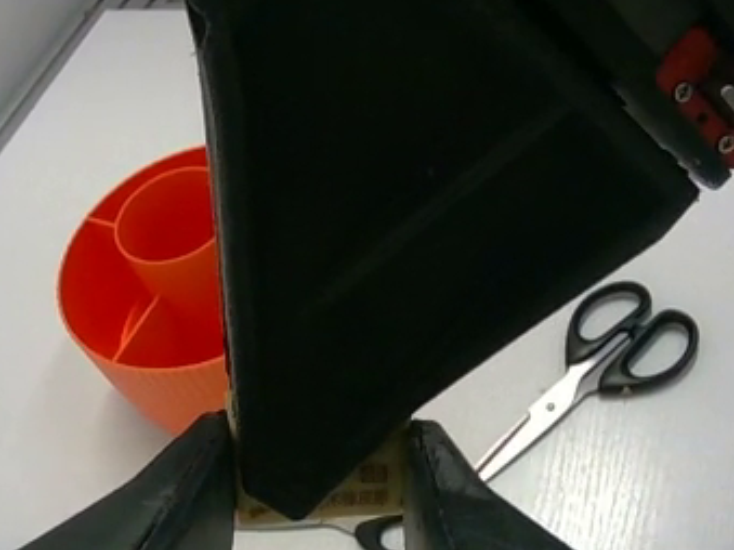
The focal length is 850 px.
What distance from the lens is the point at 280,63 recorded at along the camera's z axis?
100mm

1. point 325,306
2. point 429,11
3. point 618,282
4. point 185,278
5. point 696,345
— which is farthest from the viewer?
point 618,282

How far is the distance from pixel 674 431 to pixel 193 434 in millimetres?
332

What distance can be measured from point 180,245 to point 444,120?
0.358 m

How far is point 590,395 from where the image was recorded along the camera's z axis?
0.432 meters

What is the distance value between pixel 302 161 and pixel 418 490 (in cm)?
4.5

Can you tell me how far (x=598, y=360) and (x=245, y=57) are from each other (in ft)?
1.216

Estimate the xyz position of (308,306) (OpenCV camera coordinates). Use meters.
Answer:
(-0.008, 0.004, 0.118)

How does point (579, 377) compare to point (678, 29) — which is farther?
point (579, 377)

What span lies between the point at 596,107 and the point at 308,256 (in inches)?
1.61

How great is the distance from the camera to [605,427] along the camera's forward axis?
16.46 inches

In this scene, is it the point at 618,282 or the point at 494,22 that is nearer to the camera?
the point at 494,22

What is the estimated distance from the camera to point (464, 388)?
44.9 centimetres

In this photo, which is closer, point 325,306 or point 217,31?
point 217,31

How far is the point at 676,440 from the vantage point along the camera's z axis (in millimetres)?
407

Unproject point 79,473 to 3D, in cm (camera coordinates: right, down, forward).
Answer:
(-16.2, 11.1, 46.4)

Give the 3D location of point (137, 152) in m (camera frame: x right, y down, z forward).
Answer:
(-0.171, -0.090, 0.633)

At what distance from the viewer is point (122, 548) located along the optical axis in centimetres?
8.6

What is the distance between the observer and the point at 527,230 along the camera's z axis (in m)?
0.112

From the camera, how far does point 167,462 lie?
0.390 feet

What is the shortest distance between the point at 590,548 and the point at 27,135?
20.93 inches

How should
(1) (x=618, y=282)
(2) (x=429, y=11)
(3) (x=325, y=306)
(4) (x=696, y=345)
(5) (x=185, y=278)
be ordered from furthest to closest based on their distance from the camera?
(1) (x=618, y=282) > (4) (x=696, y=345) > (5) (x=185, y=278) > (3) (x=325, y=306) > (2) (x=429, y=11)

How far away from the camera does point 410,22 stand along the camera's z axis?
3.84 inches
